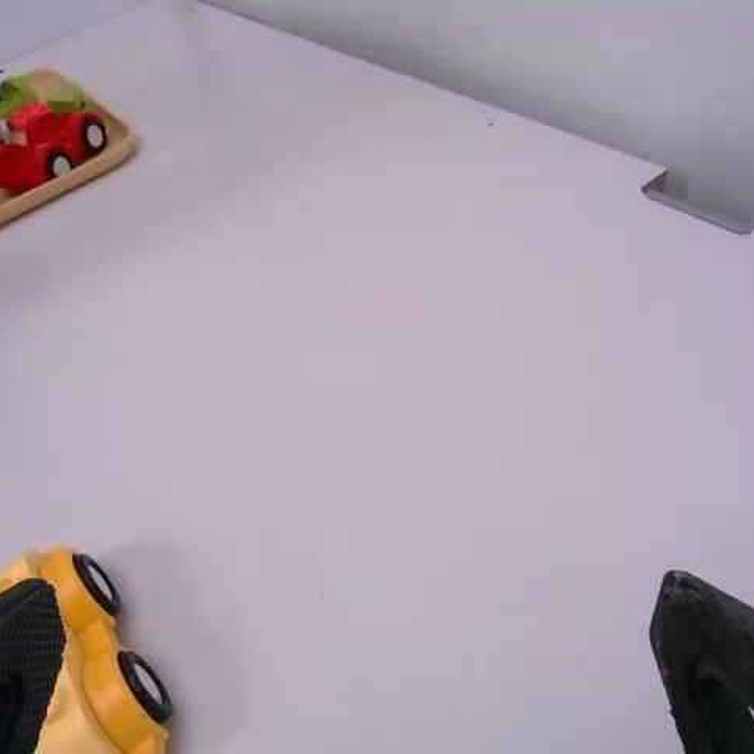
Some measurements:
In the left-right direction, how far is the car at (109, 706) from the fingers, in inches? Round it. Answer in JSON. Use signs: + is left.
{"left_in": 3}
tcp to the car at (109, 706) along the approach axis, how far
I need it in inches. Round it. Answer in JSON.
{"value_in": 2}
